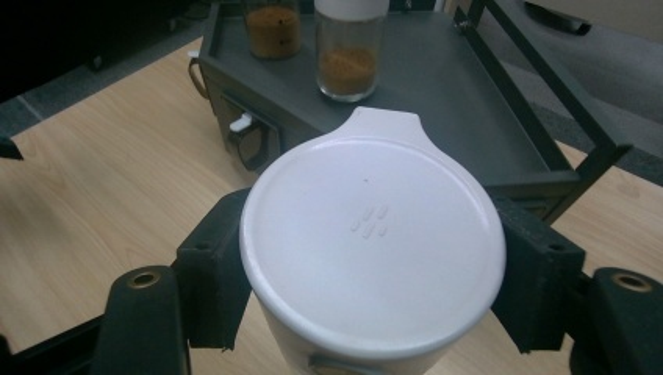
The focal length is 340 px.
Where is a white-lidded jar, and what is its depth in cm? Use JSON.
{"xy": [349, 19], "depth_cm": 26.9}
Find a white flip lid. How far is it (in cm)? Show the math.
Pixel: (371, 236)
Opposite edges: (287, 152), (456, 337)
Apparent size = sqrt((456 - 287)**2 + (337 - 152)**2) = 251 px
Actual size ~ 6.0 cm
Distance = focal length * actual size / apparent size = 340 * 6.0 / 251 = 8.1 cm
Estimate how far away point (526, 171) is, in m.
0.302
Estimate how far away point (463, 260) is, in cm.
7.5
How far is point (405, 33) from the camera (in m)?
0.438
